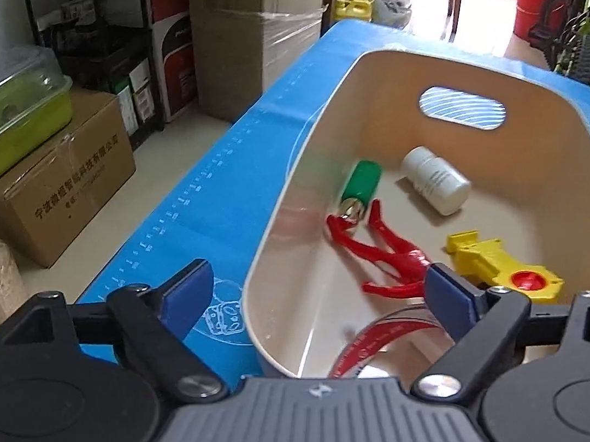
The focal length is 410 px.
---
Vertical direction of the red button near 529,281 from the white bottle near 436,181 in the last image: down
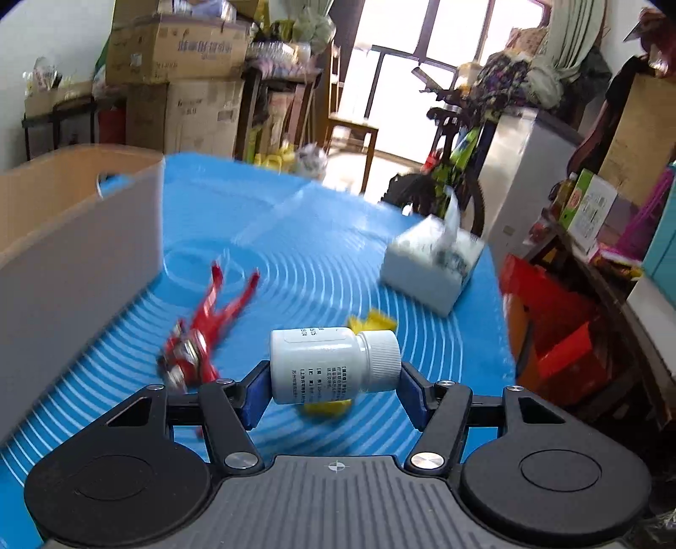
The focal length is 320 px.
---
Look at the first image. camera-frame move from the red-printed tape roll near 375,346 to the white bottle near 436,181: 64mm to the right, 98mm up and 108mm forward
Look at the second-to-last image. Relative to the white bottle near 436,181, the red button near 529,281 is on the right in the image.
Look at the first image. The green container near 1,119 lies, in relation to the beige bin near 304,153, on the left side of it in the image.
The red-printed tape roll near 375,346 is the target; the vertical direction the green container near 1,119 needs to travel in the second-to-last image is down.
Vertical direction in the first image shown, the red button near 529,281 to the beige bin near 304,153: up.
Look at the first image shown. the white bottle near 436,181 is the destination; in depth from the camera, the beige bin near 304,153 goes farther
